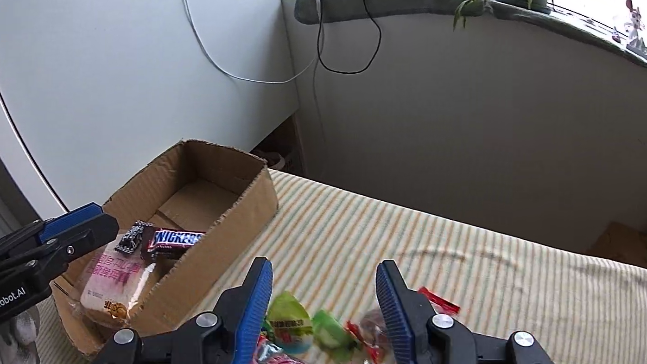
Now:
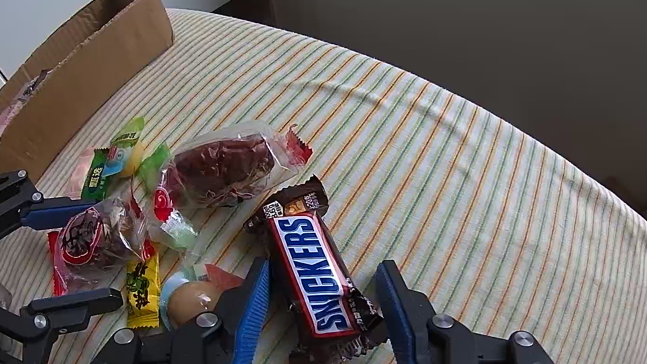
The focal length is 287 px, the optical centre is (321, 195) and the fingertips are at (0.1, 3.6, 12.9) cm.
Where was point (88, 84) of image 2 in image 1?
[221, 253]
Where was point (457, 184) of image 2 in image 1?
[517, 297]
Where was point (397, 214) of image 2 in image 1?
[491, 326]
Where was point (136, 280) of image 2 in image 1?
out of view
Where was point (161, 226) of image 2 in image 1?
out of view
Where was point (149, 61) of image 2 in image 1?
[261, 228]
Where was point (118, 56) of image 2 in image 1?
[244, 228]
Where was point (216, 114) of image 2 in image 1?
[357, 282]
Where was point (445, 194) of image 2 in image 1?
[512, 305]
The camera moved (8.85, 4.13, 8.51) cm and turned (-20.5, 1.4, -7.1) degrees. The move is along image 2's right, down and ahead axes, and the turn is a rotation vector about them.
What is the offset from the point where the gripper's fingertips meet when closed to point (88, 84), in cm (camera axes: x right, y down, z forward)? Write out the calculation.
Same point in image 1: (221, 253)
Lens distortion: too large to triangulate
Depth ≈ 15.9 cm
Right of the camera ≈ -18.6 cm
Down from the camera ≈ -8.8 cm
Offset = (right, down, depth) - fingertips = (-18.6, -8.8, 15.9) - (0.1, 3.6, 12.9) = (-18.7, -12.4, 3.0) cm
If I closed now, would that point be between the fingertips? no
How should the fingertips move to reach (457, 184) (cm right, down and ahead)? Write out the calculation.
Same point in image 1: (517, 297)
Lens distortion: too large to triangulate
Depth ≈ 14.1 cm
Right of the camera ≈ 7.2 cm
Down from the camera ≈ -0.6 cm
Offset = (right, down, depth) - fingertips = (7.2, -0.6, 14.1) - (0.1, 3.6, 12.9) = (7.1, -4.2, 1.2) cm
If I closed now, would that point be between the fingertips? no
